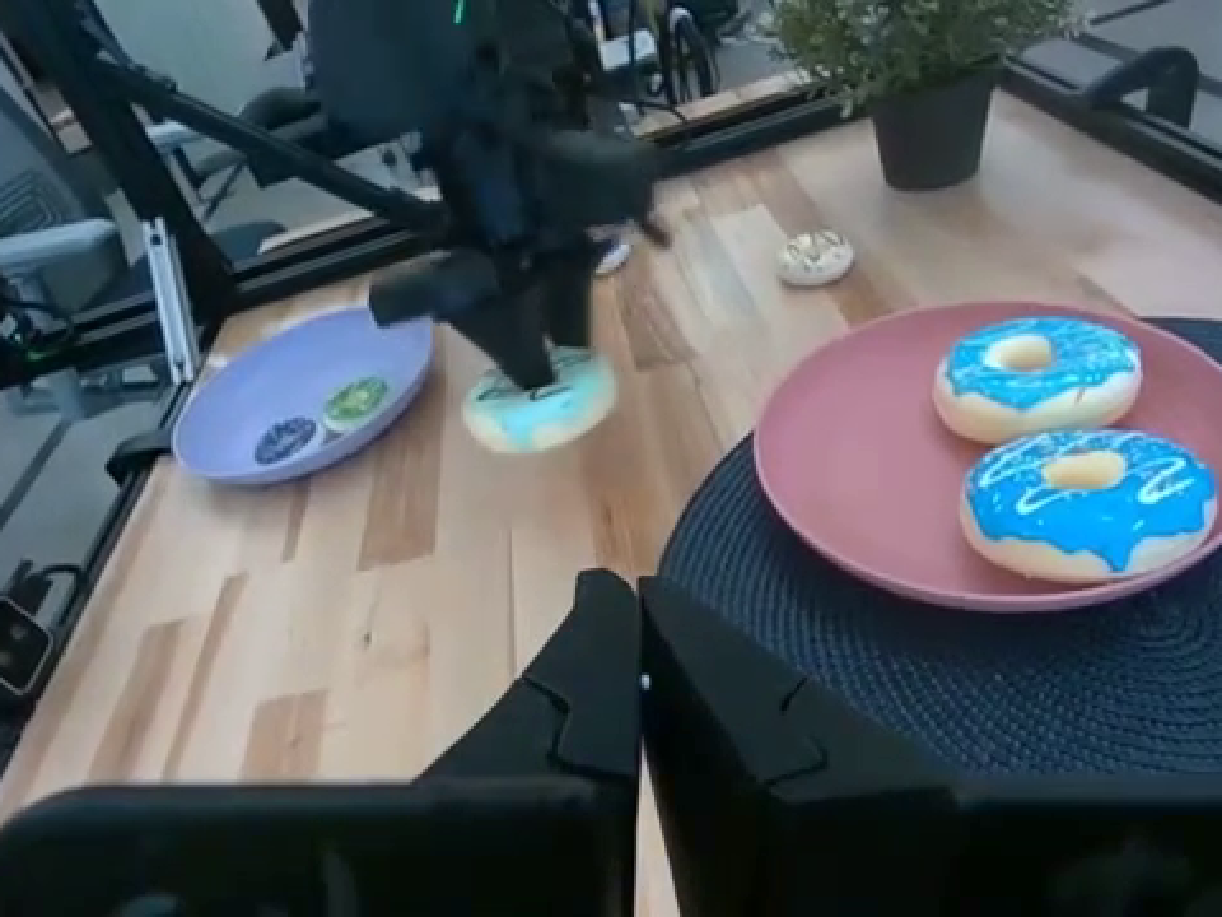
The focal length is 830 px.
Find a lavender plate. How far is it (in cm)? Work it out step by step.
Pixel: (250, 431)
Edges: (179, 461), (431, 335)
Apparent span = sqrt((431 - 179)^2 + (461 - 335)^2) = 282 px
Actual span ≈ 19.0 cm
Distance = focal length * actual span / apparent span = 830 * 19.0 / 282 = 55.9 cm
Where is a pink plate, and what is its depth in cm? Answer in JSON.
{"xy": [866, 462], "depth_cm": 38.7}
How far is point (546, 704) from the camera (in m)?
0.070
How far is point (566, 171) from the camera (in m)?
0.379
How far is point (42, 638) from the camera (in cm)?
45.8
